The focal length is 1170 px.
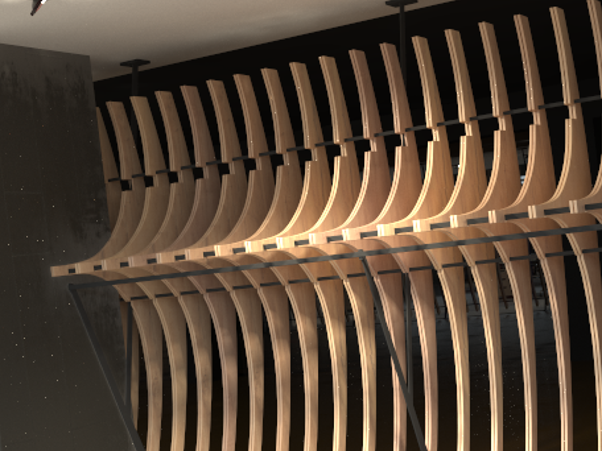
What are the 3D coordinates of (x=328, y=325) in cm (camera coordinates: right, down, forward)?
(15, 55, 647)

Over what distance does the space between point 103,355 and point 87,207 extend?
0.86 meters

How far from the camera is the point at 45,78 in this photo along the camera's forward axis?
6.60m

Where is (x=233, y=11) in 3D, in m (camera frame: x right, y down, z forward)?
(-0.36, -1.13, 6.23)

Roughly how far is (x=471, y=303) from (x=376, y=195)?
23.8 ft

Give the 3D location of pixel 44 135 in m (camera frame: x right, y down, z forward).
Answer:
(-1.43, -0.50, 6.53)

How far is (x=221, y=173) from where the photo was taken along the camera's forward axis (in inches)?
567

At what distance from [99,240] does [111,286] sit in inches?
11.2

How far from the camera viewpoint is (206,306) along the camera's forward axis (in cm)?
705

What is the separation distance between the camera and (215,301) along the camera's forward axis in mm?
6811

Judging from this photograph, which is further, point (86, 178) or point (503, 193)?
point (86, 178)

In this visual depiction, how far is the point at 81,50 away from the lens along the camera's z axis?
6.79 m

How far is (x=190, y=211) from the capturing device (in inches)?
276

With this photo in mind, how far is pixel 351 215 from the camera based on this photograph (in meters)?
6.06

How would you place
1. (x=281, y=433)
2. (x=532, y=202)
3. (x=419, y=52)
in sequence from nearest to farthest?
(x=532, y=202) < (x=419, y=52) < (x=281, y=433)

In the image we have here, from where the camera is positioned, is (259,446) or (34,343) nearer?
(34,343)

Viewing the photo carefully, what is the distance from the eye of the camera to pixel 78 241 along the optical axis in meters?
6.68

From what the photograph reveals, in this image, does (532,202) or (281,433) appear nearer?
(532,202)

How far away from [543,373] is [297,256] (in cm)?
607

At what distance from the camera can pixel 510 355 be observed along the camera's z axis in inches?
516

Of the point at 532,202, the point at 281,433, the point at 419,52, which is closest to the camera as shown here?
the point at 532,202

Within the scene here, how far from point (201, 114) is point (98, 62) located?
0.81 metres

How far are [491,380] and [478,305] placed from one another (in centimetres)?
733
